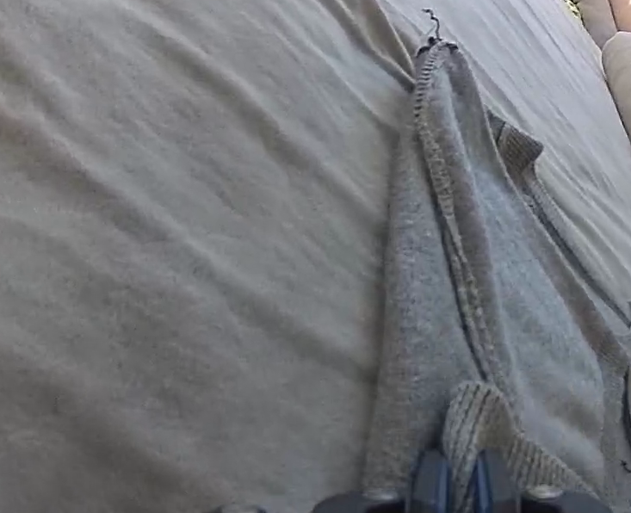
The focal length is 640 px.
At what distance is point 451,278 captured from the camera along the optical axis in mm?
208

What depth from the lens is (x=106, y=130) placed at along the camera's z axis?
14.2 centimetres

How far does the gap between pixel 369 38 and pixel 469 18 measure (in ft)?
0.68

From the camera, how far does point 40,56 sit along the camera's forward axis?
13.6 cm

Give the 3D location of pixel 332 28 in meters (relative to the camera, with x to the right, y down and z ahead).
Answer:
(0.004, -0.097, 0.265)

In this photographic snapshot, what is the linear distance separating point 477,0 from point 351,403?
476mm

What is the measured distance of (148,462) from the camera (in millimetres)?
109

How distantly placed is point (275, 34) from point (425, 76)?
73 mm

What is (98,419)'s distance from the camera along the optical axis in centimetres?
10.6

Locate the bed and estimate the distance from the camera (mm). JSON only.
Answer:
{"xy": [34, 93], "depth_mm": 130}

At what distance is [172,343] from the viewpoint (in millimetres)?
128

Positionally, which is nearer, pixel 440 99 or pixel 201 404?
pixel 201 404

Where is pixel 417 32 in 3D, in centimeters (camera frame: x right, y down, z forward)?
(5.3, -12.7, 34.6)

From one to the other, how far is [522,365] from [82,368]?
0.539 feet

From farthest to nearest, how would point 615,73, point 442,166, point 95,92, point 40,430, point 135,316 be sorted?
1. point 615,73
2. point 442,166
3. point 95,92
4. point 135,316
5. point 40,430

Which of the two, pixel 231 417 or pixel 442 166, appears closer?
pixel 231 417

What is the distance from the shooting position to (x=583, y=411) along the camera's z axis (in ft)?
0.79

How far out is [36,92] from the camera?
0.13 meters
